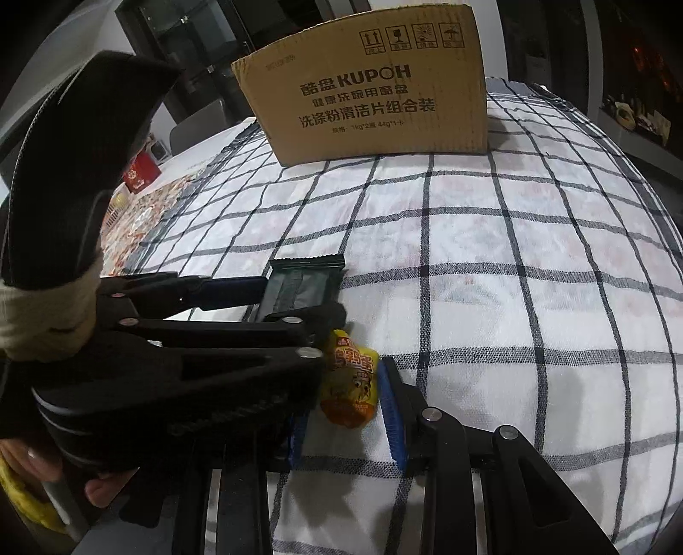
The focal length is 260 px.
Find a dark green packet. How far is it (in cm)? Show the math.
Location: (297, 282)
Opposite edges: (265, 290), (340, 284)
Size in the image = sqrt((340 - 265)**2 + (290 - 284)**2) = 75 px
Physical size ~ 4.8 cm
Distance = focal length * physical size / size in the image = 260 * 4.8 / 75 = 16.6 cm
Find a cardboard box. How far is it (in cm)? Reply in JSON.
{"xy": [383, 81], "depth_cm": 17.0}
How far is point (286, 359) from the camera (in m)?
0.070
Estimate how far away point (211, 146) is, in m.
0.578
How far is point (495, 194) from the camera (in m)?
0.172
